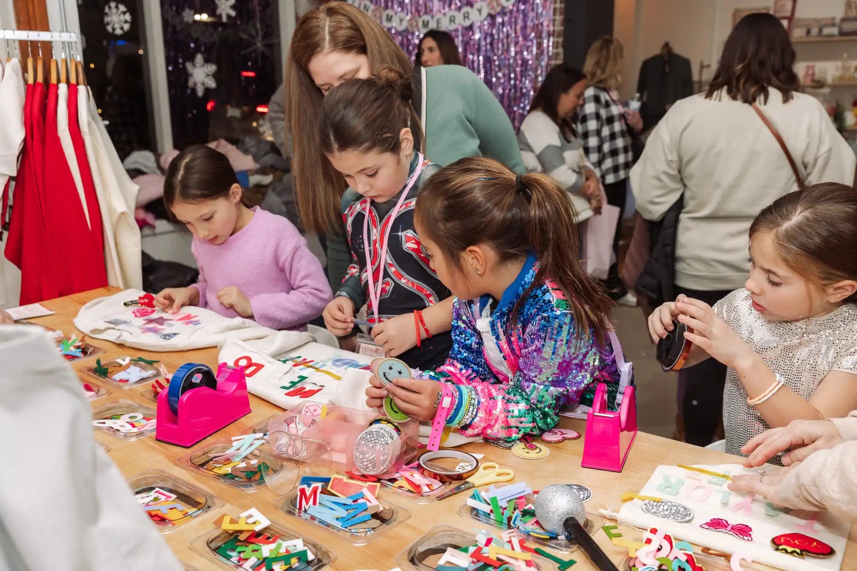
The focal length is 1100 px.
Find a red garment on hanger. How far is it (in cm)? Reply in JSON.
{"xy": [36, 219], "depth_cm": 271.5}
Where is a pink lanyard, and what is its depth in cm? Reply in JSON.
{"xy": [384, 240], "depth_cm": 203.7}
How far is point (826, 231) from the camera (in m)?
1.66
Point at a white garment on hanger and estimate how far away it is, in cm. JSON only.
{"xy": [111, 198], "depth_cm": 275.1}
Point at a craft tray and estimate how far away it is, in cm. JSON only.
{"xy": [440, 546], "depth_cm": 143.0}
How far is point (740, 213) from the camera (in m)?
2.50
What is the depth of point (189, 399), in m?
1.66
